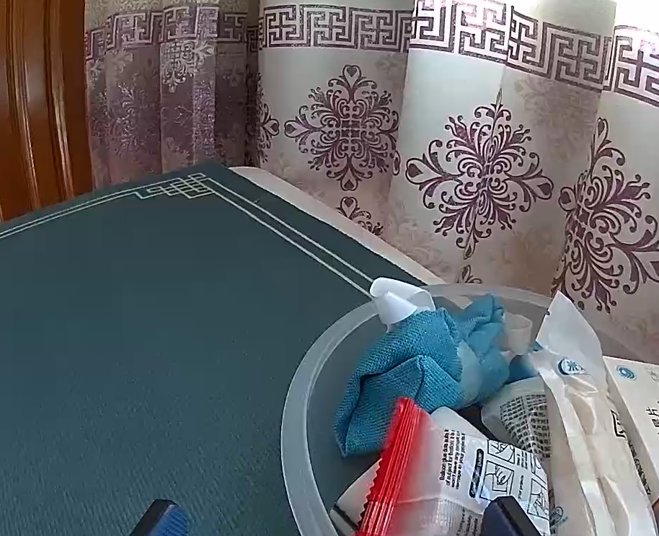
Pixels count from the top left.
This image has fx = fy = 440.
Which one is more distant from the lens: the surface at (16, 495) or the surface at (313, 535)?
The surface at (16, 495)
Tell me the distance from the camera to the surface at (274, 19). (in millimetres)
425 mm
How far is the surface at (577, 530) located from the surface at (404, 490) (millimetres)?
61 mm
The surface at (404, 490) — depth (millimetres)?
110 mm
